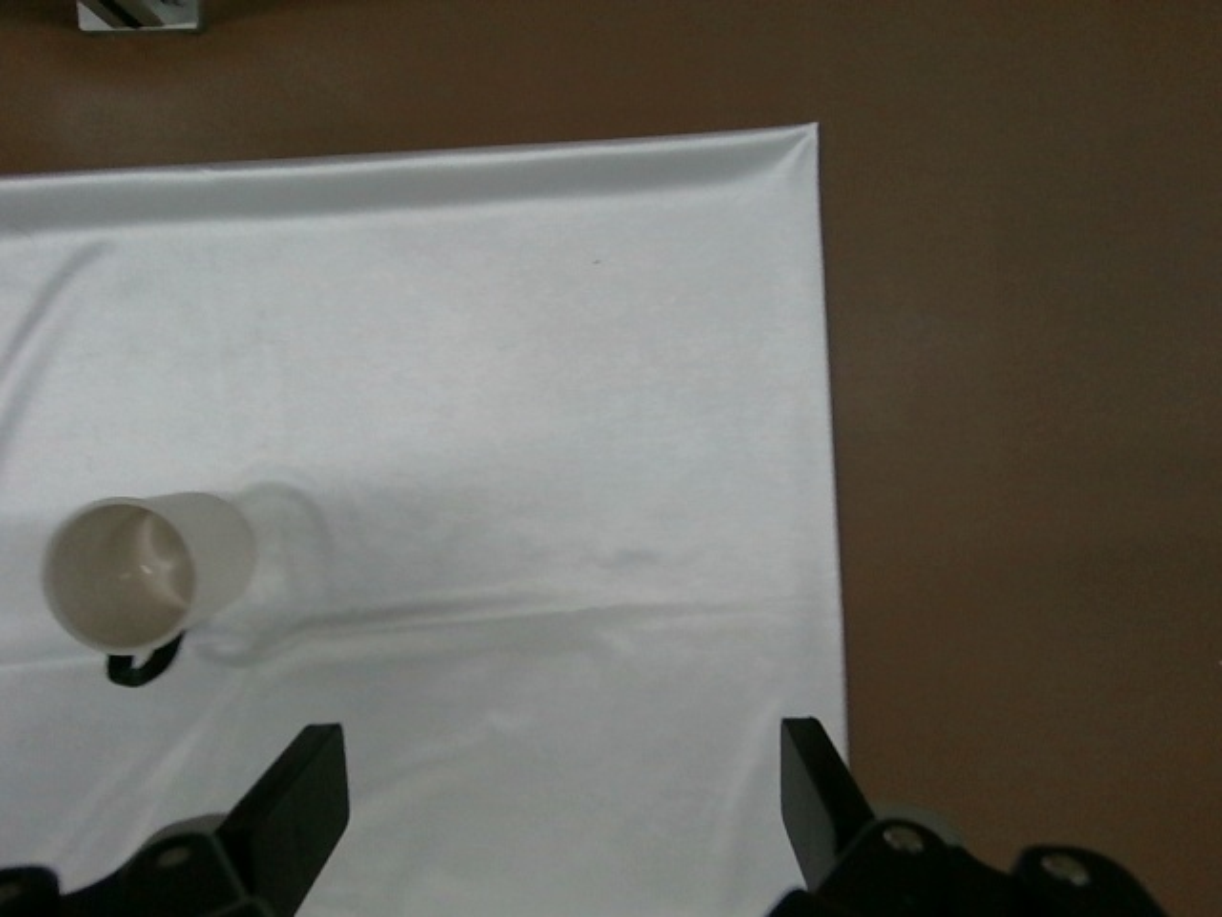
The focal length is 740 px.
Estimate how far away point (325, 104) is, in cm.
51.3
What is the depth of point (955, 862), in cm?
10.0
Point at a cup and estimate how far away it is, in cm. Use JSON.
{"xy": [138, 572], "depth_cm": 52.3}
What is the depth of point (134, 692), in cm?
53.1
